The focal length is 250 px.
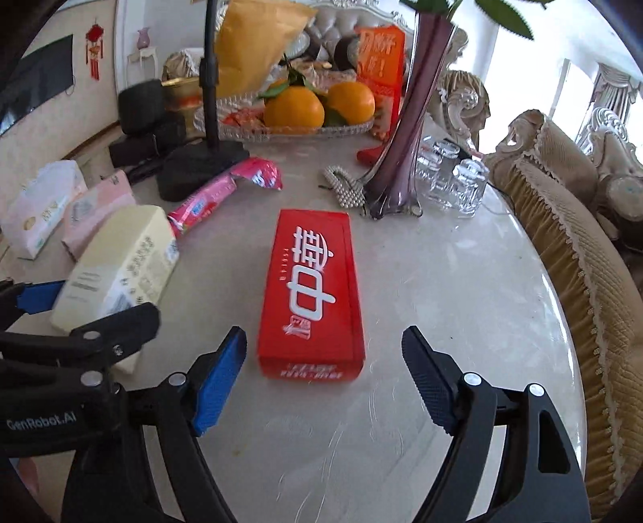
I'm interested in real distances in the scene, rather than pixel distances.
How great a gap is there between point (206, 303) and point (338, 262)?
0.281 feet

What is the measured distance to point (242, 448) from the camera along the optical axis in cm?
8.9

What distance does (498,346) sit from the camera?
0.141m

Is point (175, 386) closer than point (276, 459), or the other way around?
point (175, 386)

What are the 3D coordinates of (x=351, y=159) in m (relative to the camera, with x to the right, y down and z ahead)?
(0.034, -0.135, 0.295)

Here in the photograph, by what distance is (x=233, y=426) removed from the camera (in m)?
0.096

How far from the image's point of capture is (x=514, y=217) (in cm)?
27.8

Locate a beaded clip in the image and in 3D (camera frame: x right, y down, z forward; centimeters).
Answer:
(346, 189), at (2.0, -7.3, 22.9)

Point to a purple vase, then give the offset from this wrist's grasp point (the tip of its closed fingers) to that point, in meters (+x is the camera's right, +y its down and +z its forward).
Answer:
[406,120], offset (0.066, -0.156, 0.042)

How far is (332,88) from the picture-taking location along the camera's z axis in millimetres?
261

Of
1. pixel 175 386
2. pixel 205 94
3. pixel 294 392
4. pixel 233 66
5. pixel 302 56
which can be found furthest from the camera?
pixel 302 56

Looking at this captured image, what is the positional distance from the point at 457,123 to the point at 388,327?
41.58 inches

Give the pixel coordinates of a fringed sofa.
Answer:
(583,249)

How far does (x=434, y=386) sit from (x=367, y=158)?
0.902ft

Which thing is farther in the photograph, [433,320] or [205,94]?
[205,94]

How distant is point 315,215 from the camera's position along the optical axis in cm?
15.4

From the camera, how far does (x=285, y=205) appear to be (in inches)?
8.48

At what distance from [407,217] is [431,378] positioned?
0.176 metres

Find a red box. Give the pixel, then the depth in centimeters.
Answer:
[312,293], 11.4 centimeters

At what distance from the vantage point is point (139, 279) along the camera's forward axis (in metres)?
0.108

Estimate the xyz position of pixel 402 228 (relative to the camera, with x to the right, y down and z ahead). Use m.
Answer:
(0.070, -0.032, 0.213)
